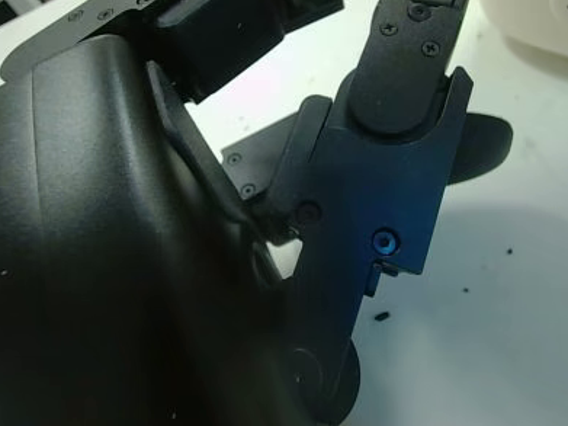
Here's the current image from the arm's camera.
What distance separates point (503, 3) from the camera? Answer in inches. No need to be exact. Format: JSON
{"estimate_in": 6}
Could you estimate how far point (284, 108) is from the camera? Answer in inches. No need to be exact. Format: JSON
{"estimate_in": 8}
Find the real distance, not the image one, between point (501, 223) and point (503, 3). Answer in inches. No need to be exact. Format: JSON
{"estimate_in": 3}
